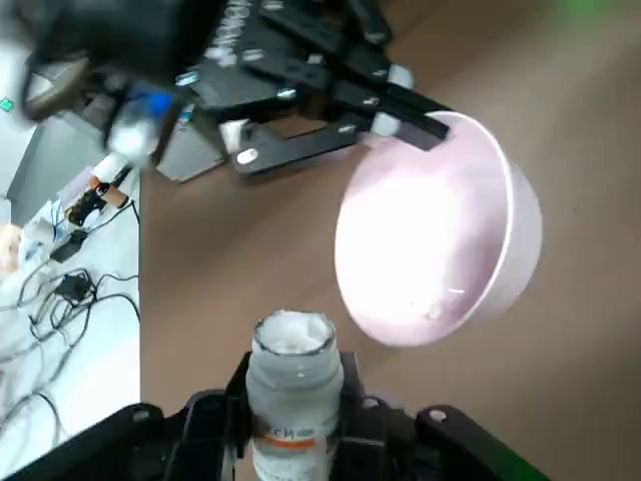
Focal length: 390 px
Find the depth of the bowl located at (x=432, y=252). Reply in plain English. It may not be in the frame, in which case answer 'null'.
About 27.1 centimeters from the camera.
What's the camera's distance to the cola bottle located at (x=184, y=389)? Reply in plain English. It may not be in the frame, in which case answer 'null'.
null
